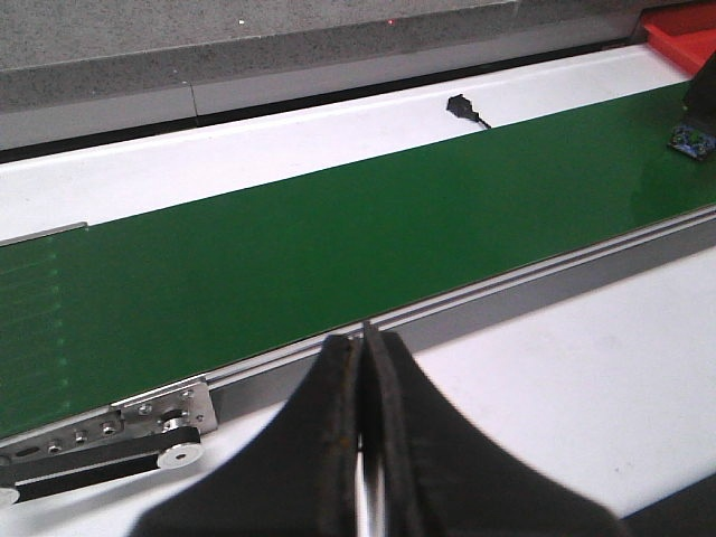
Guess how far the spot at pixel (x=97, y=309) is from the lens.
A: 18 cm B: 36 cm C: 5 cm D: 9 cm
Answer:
B
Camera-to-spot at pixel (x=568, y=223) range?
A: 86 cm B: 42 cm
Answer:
B
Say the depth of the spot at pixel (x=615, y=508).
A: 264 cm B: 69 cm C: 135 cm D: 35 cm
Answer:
D
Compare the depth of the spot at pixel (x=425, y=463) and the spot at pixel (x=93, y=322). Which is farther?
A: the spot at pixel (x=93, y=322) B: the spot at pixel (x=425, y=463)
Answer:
A
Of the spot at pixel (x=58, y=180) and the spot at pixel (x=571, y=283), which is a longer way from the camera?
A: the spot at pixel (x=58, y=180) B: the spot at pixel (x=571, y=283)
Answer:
A
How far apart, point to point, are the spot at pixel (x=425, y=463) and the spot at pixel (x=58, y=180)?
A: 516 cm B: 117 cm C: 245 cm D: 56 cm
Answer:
D
